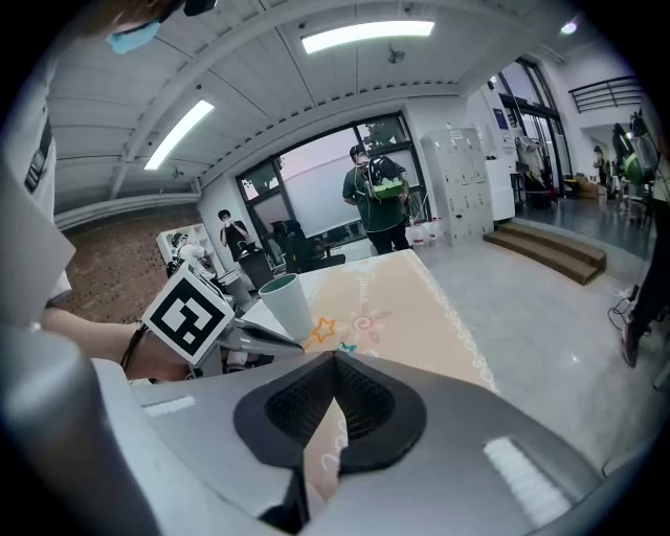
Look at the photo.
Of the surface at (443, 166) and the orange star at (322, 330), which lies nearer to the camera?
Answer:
orange star at (322, 330)
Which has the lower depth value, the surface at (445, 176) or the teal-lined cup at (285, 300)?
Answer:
teal-lined cup at (285, 300)
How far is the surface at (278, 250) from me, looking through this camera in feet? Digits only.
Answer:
11
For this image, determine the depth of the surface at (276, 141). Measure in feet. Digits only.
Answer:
7
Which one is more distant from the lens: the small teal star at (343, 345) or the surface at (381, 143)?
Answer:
surface at (381, 143)
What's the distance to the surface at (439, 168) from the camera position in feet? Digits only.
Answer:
6
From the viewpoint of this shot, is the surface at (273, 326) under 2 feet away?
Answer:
Yes.
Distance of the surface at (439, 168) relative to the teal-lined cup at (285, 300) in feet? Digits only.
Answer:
9
